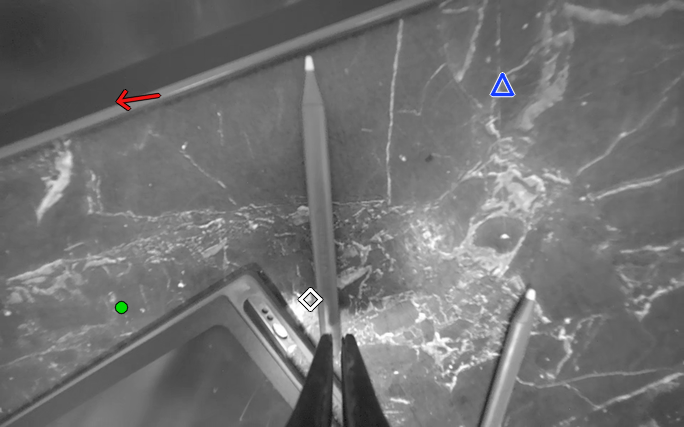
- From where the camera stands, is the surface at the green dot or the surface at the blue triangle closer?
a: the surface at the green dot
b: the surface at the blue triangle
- b
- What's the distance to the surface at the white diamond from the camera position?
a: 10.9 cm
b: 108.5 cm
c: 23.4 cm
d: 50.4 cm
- a
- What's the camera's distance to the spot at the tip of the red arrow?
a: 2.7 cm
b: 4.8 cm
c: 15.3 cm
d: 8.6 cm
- d
